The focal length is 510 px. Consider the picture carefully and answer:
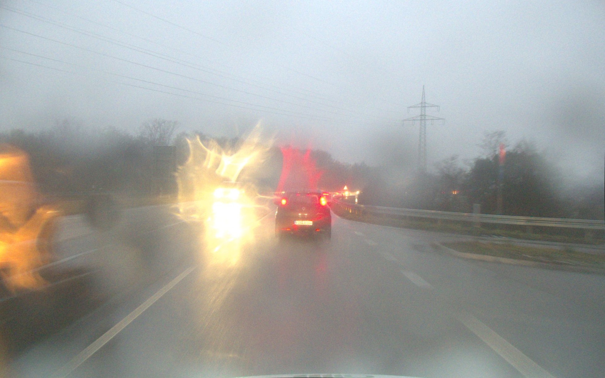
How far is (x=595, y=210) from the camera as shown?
2171 centimetres

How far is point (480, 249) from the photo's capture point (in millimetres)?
12351

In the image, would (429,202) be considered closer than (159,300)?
No

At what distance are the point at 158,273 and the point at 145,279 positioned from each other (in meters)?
0.69

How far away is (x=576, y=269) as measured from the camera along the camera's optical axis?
35.7 ft

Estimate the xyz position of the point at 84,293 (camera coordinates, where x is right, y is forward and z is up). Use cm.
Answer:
(-281, 641, -129)

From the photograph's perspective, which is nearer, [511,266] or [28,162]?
[511,266]

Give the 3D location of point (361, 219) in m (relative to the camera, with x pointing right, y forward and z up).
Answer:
(2.82, 26.34, -1.67)

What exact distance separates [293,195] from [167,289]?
6.69 metres

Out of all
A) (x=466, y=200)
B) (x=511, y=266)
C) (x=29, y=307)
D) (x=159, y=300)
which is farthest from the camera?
(x=466, y=200)

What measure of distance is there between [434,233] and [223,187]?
28920mm

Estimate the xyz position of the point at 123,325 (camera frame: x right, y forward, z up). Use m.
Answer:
(-2.03, 5.61, -1.47)

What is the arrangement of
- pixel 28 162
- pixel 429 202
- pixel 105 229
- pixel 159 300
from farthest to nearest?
pixel 28 162 → pixel 429 202 → pixel 105 229 → pixel 159 300

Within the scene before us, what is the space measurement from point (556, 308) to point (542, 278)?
2.33 meters

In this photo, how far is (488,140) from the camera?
2012cm

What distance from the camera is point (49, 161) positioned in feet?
164

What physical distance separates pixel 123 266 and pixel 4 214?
4.35m

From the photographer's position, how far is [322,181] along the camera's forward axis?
13796mm

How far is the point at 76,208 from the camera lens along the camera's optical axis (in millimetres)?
7808

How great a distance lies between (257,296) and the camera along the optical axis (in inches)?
276

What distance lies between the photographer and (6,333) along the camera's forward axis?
483 centimetres

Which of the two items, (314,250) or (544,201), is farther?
(544,201)

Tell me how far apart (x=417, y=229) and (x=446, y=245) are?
8676mm
